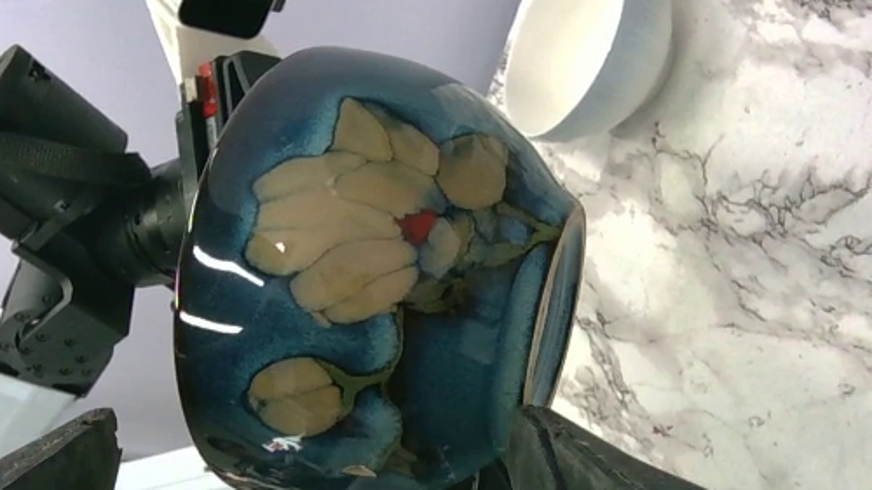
Question: From the fingertips, how far forward (along the gripper axis) is the white bowl located at 557,93, in centimetres?
Answer: 33.2 cm

Question: Q: lateral offset of the white bowl located at 557,93 from the end effector's fingertips. (Unit: centimetres)
Answer: 14.9 cm right

